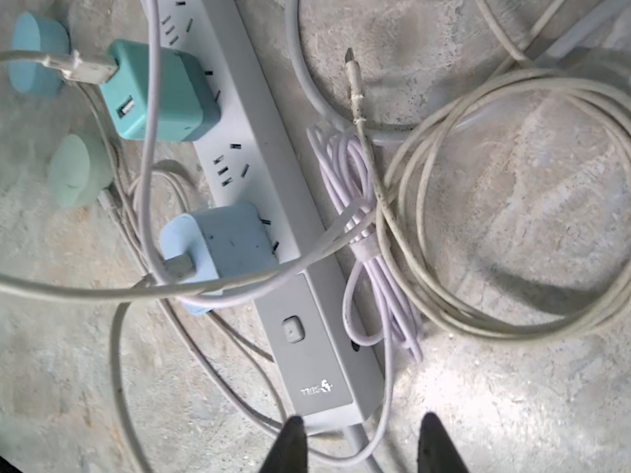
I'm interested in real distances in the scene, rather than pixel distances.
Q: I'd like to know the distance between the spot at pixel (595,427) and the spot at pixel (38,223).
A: It comes to 44.8 centimeters.
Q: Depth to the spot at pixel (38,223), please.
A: Roughly 40.4 centimeters.
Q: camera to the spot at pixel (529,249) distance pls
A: Looks like 18.6 centimeters.
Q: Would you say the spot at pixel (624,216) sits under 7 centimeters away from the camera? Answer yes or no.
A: No
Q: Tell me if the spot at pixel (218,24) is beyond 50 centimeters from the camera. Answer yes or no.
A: No
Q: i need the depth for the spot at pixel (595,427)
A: Its depth is about 18.3 centimeters.
